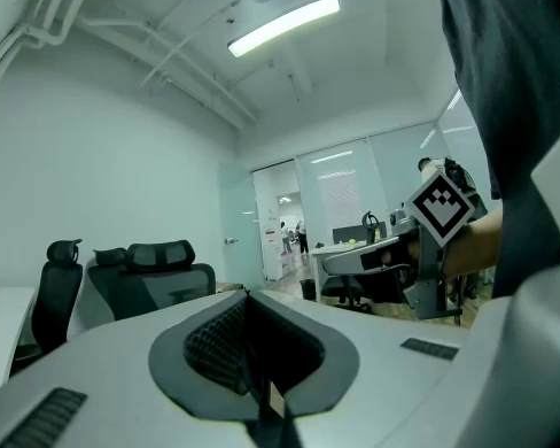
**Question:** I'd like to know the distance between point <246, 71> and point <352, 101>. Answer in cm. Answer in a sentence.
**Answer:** Point <352, 101> lies at a distance from point <246, 71> of about 203.1 cm.

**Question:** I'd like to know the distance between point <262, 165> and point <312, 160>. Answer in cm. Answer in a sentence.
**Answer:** Point <312, 160> lies at a distance from point <262, 165> of about 101.8 cm.

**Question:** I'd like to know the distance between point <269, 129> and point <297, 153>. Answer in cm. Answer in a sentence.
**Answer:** Point <297, 153> lies at a distance from point <269, 129> of about 88.9 cm.

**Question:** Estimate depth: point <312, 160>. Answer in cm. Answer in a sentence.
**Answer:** Measured from the camera, point <312, 160> is 309.4 cm away.

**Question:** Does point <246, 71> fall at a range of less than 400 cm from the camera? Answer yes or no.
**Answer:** yes

